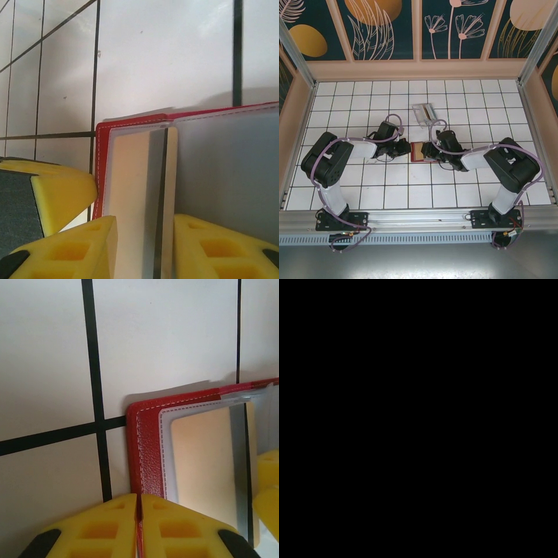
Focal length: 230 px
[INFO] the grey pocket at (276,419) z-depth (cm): 16
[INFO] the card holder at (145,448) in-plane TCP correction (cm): 0 to the right, 2 up
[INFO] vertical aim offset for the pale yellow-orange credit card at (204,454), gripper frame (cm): 1 up
